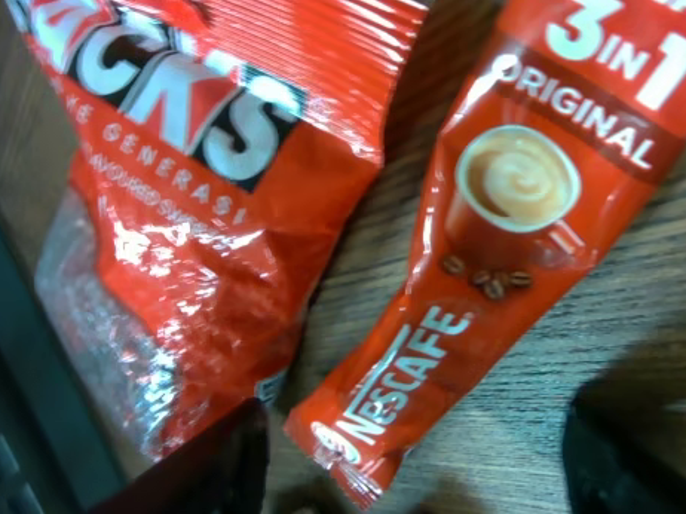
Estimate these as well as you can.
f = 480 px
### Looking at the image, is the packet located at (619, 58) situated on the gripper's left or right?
right

